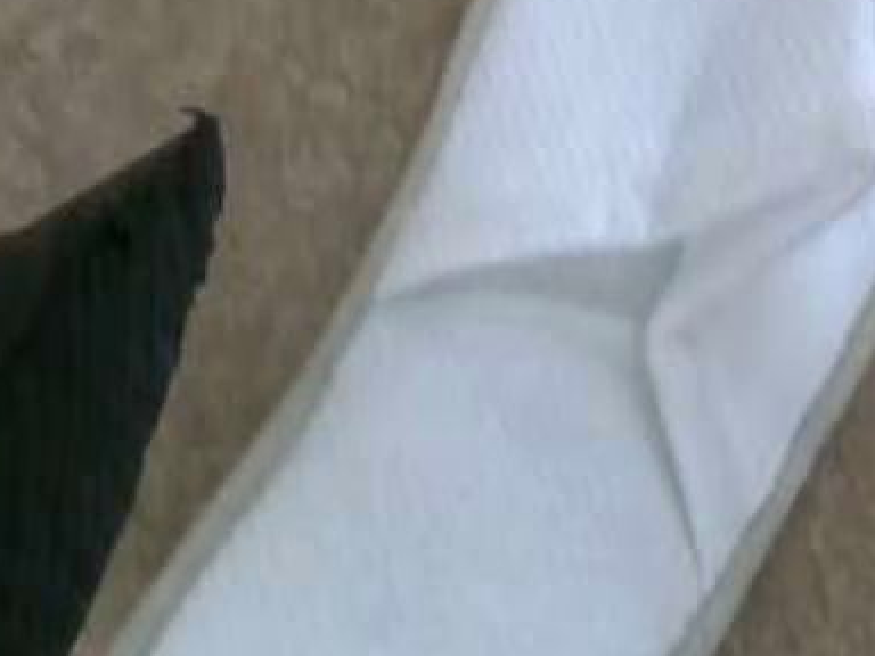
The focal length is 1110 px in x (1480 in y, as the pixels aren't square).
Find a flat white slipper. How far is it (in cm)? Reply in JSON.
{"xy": [632, 301], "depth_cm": 22.2}
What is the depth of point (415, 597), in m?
0.199
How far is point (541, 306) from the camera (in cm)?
22.3
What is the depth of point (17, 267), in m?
0.092
